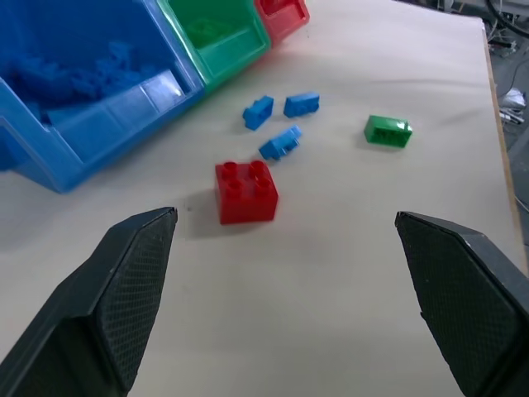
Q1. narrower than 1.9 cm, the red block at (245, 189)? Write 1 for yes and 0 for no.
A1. 0

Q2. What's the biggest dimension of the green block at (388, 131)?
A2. 3.5 cm

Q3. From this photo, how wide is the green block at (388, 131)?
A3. 2.2 cm

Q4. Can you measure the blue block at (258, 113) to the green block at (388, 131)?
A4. 10.3 cm

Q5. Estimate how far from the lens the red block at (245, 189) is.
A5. 17.9 cm

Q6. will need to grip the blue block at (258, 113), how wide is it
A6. 1.6 cm

